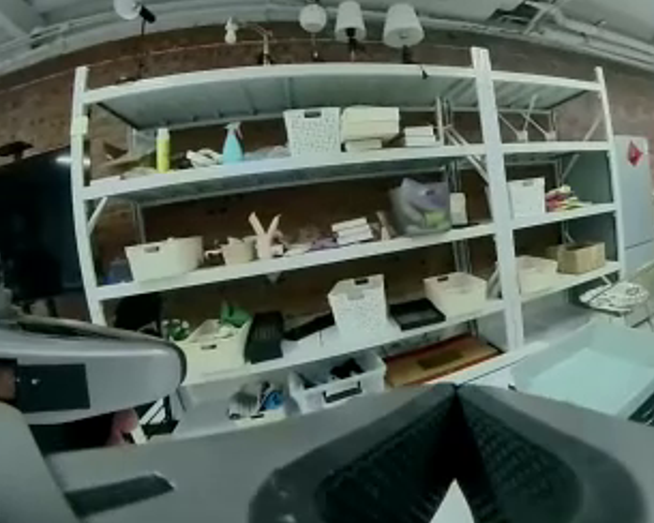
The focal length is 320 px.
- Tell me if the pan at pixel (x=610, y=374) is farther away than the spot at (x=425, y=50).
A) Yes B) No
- B)
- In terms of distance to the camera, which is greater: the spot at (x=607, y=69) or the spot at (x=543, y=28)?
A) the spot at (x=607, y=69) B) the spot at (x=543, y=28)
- A)
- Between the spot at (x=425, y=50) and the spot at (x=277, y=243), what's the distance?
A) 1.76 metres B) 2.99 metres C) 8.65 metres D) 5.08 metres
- A)
